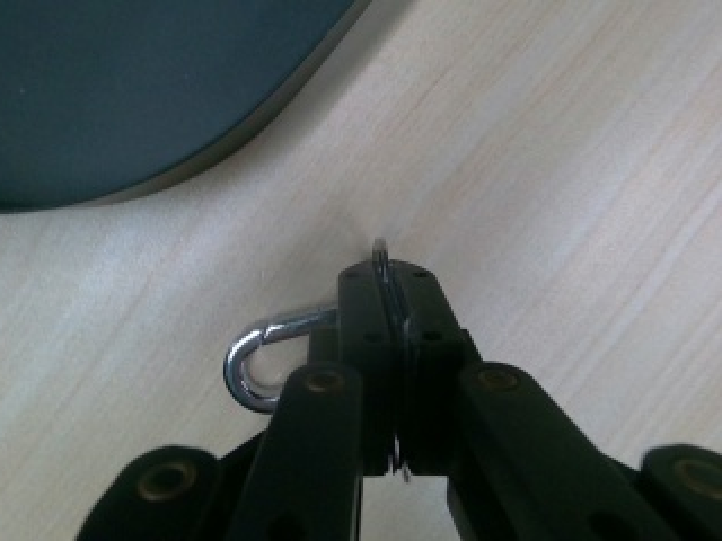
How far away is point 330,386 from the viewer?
7.1 cm

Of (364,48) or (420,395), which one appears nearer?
(420,395)

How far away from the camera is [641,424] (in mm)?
147

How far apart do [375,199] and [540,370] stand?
0.067 metres

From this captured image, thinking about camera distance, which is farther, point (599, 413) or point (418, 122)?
point (599, 413)

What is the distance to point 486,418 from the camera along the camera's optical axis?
0.065 m

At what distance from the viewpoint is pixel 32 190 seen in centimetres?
11.1

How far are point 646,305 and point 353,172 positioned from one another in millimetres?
91

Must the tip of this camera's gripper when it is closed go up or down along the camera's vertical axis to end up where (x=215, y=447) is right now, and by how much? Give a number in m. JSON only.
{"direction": "down", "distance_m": 0.039}

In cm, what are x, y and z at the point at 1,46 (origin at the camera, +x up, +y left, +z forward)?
(5.1, 8.1, 10.5)

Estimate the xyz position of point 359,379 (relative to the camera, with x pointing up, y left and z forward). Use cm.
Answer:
(-1.6, 0.0, 7.2)

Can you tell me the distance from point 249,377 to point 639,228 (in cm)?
11.3

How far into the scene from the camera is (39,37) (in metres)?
0.106

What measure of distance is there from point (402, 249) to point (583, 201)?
5.1 cm

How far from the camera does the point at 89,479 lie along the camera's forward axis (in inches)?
4.86

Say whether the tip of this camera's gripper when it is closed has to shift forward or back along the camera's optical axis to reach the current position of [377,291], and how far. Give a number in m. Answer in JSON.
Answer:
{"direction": "back", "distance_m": 0.019}

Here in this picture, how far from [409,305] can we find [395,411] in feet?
0.061

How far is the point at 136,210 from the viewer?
116mm

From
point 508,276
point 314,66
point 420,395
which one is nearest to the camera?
point 420,395

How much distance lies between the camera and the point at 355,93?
120mm

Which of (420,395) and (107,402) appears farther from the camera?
(107,402)

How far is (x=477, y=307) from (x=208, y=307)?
71 mm

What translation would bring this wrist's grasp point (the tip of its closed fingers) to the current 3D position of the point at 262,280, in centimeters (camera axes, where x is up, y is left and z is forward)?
(0.5, 2.9, 0.9)

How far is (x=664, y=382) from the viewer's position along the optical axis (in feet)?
0.480

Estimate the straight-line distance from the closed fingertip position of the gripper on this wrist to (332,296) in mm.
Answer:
17

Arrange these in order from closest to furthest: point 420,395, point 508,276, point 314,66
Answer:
point 420,395, point 314,66, point 508,276

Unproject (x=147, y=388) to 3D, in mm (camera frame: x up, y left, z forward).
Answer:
(-30, 55, 122)
